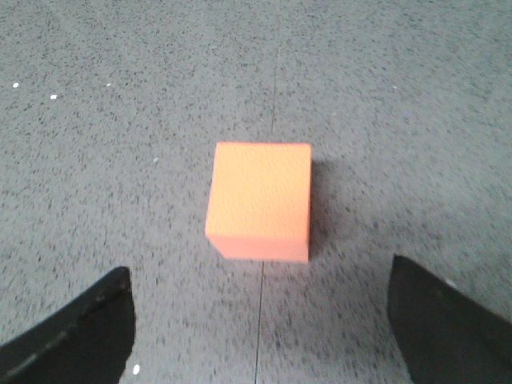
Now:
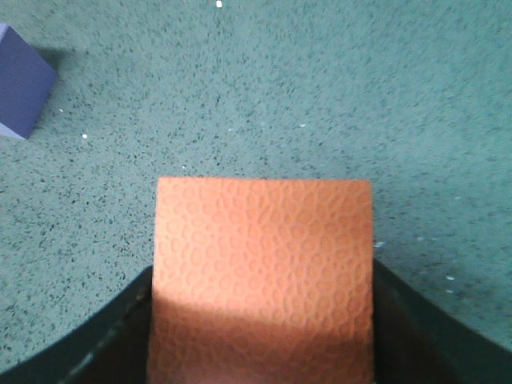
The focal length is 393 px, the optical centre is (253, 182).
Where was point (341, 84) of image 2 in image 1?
[136, 54]
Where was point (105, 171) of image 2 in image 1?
out of view
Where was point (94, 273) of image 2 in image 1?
out of view
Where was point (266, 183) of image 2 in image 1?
moved
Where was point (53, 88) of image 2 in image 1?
out of view
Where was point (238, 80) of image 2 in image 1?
[60, 63]
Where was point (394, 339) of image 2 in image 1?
on the gripper
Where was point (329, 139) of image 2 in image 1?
[125, 93]
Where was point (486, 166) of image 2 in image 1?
[235, 93]
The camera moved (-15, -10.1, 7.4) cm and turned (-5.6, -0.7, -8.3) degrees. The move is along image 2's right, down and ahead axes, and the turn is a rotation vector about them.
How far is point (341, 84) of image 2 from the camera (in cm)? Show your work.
Same point in image 1: (136, 54)
Lens distortion: small
Without the rotation = (136, 54) rotated by (5.6, 0.7, 8.3) degrees = (160, -5)
Shift in x = 160 - 341 = -181 px
Pixels from centre = 160 - 253 = -93 px
Depth = (focal length * move right - pixels from centre * move ahead) / shift = (393 * (-15) - (-93) * 7.4) / (-181) = (-5895 - (-688.2)) / (-181) = -5206.8 / (-181) = 28.8 cm
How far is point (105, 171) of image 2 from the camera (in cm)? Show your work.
Same point in image 1: out of view, so can't triangulate
Estimated depth ≈ 28.6 cm
